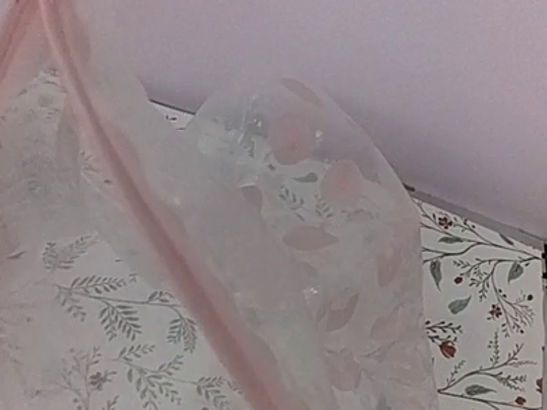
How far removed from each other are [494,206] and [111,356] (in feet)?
1.39

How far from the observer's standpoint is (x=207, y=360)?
335 mm

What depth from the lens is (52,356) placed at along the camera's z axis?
1.028ft

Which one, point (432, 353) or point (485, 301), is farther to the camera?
point (485, 301)

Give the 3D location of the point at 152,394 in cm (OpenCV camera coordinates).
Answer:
(-9.2, 13.6, 31.1)

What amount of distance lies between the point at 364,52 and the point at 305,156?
122mm

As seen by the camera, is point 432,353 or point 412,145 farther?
point 412,145

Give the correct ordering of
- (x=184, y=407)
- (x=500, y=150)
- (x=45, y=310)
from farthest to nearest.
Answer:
(x=500, y=150) → (x=45, y=310) → (x=184, y=407)

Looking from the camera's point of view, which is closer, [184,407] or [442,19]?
[184,407]

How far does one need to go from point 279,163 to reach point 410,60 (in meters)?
0.16

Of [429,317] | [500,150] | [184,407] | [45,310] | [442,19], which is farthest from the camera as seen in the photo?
[500,150]

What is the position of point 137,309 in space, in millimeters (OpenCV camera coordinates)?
(-110, 81, 353)

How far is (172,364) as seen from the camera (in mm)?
329

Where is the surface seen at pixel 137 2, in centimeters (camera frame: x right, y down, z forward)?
(-14.6, -21.2, 44.1)

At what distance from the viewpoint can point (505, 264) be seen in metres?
0.44

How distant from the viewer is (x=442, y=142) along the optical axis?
0.45 metres

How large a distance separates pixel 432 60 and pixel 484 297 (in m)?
0.23

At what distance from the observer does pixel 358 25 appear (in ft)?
1.28

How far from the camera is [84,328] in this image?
33.3 centimetres

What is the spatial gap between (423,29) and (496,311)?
27.5cm

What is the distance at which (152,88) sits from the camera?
1.700ft

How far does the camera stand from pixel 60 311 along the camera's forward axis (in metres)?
0.34
